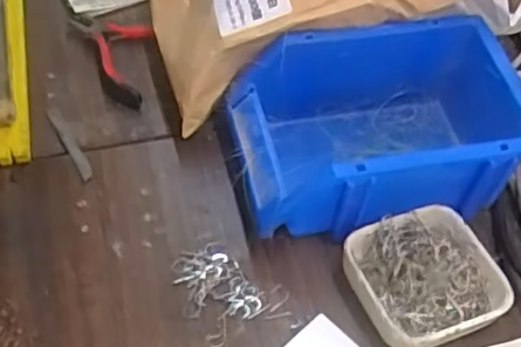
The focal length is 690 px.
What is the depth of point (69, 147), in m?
0.507
